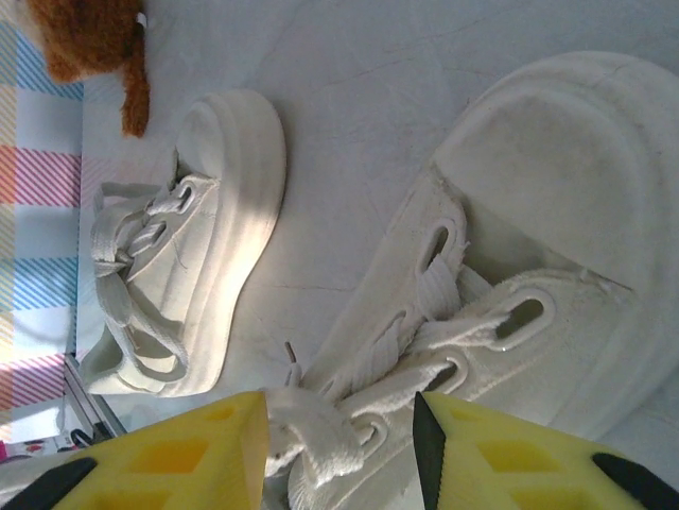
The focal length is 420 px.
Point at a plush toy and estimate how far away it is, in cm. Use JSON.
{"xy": [86, 37], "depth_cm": 41.3}
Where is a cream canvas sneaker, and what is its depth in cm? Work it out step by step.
Location: (177, 249)
Edge pixels: (95, 223), (256, 262)
Apparent size = sqrt((256 - 95)^2 + (262 - 223)^2) = 166 px
Physical size ≈ 10.4 cm
Depth = focal length * physical size / apparent size = 420 * 10.4 / 166 = 26.3 cm
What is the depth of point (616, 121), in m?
0.102
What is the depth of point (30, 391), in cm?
72.0
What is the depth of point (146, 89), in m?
0.437
